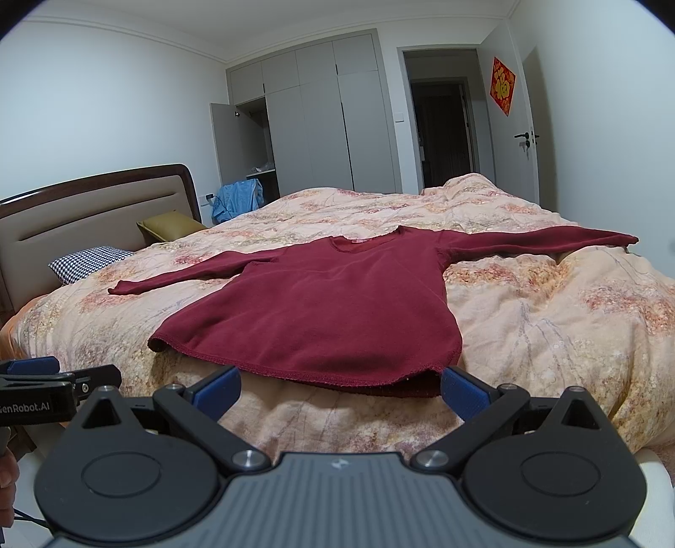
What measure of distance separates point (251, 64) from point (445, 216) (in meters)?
3.272

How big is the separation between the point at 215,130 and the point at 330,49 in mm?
1479

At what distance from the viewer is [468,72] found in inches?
122.80

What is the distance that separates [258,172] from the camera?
3.311 m

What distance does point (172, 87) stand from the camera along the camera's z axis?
2110mm

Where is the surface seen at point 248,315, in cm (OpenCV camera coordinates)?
(-12.2, 2.8, 39.9)

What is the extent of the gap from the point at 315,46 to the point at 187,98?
1.426 meters

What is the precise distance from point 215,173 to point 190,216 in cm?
86.5

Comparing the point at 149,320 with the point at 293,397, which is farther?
the point at 149,320

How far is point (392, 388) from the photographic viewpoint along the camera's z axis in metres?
0.261

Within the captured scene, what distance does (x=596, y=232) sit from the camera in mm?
458

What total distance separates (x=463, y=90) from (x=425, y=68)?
2.110 ft

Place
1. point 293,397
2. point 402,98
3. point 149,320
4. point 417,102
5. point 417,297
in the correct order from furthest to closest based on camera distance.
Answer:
point 417,102 → point 402,98 → point 149,320 → point 417,297 → point 293,397

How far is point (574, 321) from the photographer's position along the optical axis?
0.275 meters

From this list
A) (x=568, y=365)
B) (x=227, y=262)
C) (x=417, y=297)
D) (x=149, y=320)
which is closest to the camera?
(x=568, y=365)

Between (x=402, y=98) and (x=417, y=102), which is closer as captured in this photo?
(x=402, y=98)

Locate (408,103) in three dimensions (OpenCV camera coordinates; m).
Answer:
(0.661, -1.861, 2.601)

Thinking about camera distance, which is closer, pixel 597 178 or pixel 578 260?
pixel 578 260

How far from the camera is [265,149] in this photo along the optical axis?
3658mm

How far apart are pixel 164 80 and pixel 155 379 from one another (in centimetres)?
295.0

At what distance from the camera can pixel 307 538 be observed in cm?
4.2

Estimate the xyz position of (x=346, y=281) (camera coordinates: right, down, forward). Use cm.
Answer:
(0.8, -1.9, 44.5)

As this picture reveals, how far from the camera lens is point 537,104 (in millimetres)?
2011
